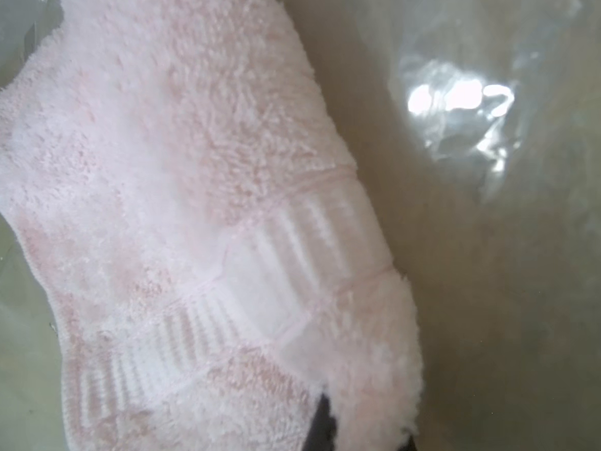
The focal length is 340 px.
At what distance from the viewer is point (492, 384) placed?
88 mm

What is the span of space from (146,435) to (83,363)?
5.0 cm

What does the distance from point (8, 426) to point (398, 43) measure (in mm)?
431

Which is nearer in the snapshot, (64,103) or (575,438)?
(575,438)

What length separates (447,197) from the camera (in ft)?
0.297

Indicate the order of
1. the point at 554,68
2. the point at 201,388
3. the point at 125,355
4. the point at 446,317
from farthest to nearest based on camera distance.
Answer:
the point at 125,355
the point at 201,388
the point at 446,317
the point at 554,68

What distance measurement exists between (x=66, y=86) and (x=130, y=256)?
2.40 inches

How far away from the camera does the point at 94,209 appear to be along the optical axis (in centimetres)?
14.8

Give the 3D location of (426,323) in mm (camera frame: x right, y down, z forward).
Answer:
(37, 27, 98)

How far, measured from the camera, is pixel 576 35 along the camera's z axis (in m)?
0.067

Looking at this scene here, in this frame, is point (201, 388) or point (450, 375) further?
point (201, 388)

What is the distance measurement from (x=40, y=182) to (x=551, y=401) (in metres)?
0.196

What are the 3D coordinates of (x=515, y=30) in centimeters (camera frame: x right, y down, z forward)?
(5.3, -4.5, 7.5)

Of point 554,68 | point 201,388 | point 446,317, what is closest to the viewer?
point 554,68

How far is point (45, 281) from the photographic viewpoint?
18.1 cm

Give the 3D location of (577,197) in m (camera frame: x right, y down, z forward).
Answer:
(0.064, -0.006, 0.071)

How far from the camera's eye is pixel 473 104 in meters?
0.083

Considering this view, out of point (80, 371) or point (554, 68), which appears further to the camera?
point (80, 371)

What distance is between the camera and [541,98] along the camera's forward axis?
0.240ft

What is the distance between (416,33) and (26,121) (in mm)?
160

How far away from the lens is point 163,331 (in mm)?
131

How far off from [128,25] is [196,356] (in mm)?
92

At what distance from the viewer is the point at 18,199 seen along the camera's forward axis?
6.75 inches
